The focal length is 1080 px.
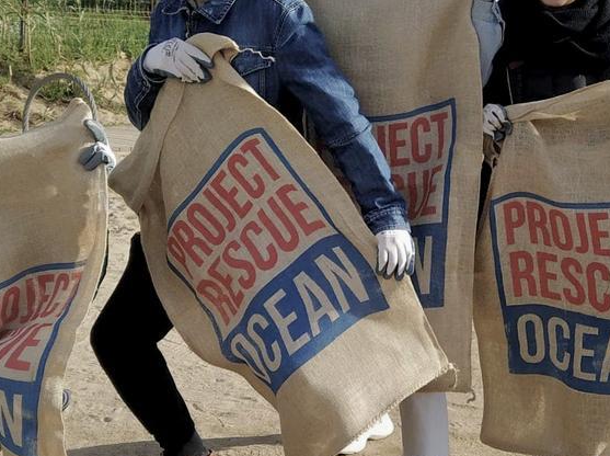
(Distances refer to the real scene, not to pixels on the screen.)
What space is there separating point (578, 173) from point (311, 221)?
82cm

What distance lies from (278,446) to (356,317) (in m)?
1.30

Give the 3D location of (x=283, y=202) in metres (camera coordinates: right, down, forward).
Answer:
(-0.06, -0.07, 2.79)

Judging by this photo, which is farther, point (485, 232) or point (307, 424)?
point (485, 232)

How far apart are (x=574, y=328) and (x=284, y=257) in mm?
924

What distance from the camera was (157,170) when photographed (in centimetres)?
294

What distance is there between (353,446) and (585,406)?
973mm

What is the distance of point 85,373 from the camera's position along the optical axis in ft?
15.1

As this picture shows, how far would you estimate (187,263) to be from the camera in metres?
2.92

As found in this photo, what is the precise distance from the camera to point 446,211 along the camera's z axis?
9.83 ft

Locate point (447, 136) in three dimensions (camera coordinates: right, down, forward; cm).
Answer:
(39, -25, 301)

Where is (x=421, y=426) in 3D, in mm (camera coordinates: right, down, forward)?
(323, 556, 3045)

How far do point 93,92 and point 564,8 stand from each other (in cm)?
1010

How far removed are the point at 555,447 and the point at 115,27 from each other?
10.9m

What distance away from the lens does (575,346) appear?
124 inches

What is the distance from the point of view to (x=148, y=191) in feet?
9.72

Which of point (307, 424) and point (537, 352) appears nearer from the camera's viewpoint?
point (307, 424)

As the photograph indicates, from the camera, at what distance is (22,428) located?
2.68 metres

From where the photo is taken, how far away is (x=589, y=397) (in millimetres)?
3148

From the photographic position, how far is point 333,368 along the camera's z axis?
8.74ft
